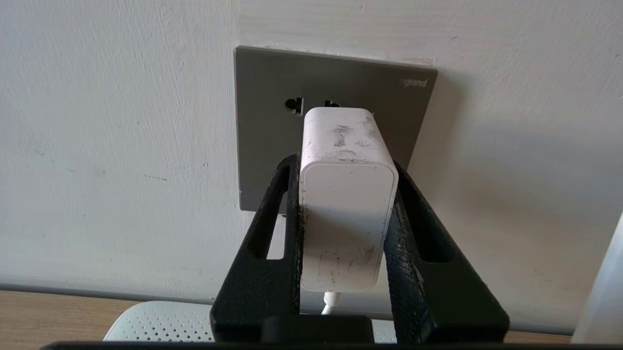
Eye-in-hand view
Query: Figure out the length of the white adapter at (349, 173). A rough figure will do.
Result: approximately 3 inches
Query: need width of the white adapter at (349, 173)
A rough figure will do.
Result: approximately 1 inch
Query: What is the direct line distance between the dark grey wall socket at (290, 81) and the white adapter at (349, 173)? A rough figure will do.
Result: approximately 3 inches
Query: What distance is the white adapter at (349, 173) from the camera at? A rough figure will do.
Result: approximately 4 inches
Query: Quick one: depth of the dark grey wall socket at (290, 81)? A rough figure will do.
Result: approximately 5 inches
